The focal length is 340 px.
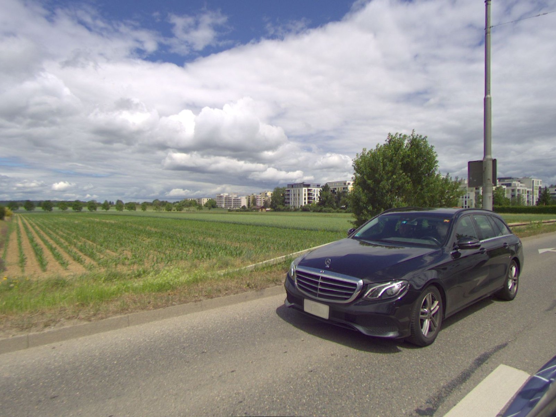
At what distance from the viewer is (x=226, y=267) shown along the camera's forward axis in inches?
557

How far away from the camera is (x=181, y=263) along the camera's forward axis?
14569 mm

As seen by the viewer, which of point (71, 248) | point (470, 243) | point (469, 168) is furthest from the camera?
point (71, 248)

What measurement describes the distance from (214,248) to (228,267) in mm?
5056

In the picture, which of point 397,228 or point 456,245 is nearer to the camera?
point 456,245

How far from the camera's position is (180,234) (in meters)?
29.4

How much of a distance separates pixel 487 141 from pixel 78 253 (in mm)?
22015

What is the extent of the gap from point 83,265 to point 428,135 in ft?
49.1

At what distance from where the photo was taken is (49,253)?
1945cm

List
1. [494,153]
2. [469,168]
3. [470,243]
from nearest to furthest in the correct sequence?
[470,243]
[494,153]
[469,168]

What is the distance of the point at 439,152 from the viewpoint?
1149cm

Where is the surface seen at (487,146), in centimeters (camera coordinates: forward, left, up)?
(1621, -965, 275)

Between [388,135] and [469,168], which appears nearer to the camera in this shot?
[388,135]

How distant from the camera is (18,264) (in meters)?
16.0

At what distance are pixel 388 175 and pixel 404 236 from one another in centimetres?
474

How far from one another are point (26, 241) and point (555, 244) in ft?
108

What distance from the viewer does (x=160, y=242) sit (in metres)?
22.9

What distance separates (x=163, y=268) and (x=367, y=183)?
26.3ft

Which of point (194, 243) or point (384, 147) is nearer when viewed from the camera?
point (384, 147)

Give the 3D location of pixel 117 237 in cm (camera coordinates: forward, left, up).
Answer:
(2591, 1221, -216)

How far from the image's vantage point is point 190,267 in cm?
1325

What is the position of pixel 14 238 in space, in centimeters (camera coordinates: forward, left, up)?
(2892, 2255, -249)

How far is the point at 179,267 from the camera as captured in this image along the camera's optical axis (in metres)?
13.1
